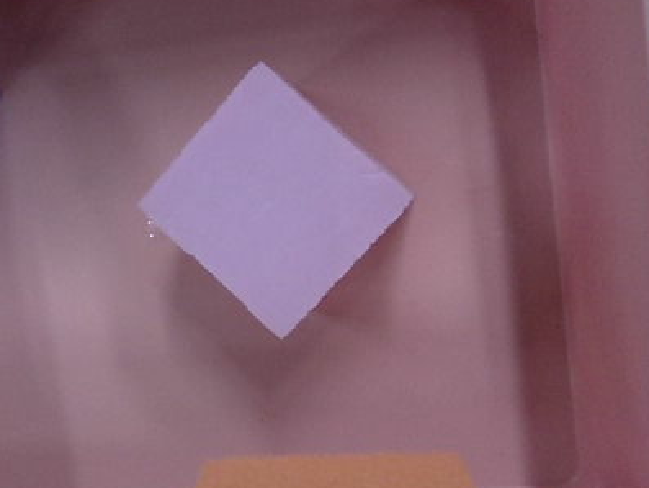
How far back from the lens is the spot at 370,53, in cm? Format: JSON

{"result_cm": 28.0}

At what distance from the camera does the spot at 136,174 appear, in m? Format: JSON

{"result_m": 0.295}

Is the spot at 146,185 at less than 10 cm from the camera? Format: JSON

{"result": false}

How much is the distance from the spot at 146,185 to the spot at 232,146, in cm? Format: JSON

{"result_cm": 8.0}

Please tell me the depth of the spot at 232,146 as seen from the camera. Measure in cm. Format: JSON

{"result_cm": 22.8}

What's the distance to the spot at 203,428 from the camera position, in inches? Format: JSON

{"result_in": 11.9}

